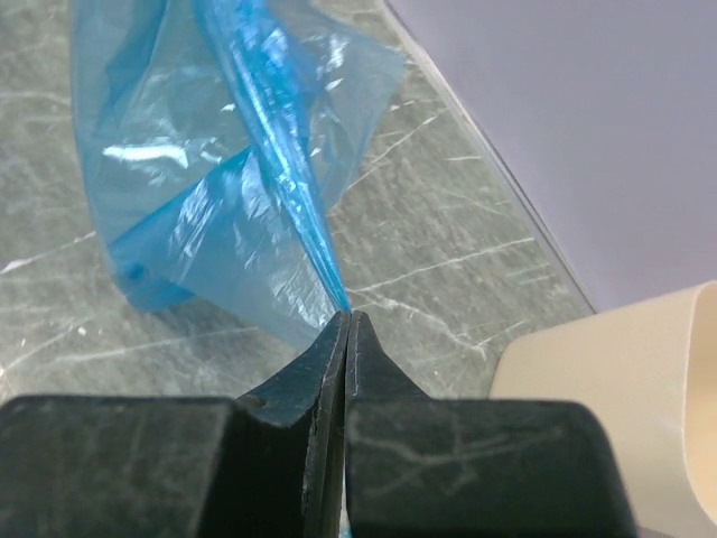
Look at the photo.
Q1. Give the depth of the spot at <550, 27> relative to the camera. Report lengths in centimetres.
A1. 55.5 cm.

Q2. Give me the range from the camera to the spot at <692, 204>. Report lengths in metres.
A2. 0.521 m.

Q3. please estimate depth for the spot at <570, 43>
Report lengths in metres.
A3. 0.546 m.

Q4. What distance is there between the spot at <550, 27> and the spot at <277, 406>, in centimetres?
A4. 63.3 cm.

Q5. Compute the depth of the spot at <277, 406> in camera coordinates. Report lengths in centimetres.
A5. 7.4 cm.

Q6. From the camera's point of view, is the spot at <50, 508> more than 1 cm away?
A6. Yep.

